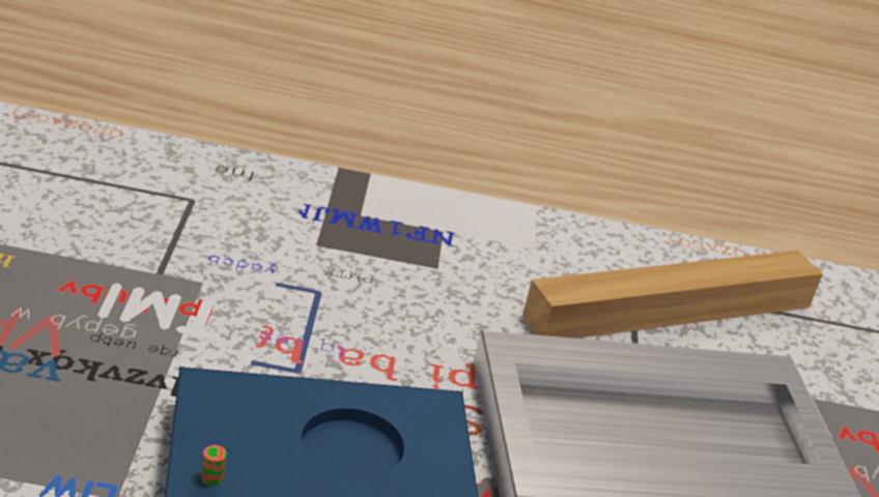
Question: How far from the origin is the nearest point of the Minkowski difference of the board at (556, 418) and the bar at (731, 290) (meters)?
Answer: 0.009

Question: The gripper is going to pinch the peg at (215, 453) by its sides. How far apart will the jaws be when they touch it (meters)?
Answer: 0.004

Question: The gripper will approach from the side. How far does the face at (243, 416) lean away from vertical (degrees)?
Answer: 90

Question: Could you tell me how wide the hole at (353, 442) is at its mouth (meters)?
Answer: 0.021

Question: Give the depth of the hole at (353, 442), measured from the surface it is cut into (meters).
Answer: 0.003

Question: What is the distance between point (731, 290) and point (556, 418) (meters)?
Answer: 0.073

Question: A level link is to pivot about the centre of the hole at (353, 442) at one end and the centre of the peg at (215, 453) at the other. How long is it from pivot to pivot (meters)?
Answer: 0.031

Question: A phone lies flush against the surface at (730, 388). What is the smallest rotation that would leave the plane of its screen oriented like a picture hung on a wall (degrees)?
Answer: 0

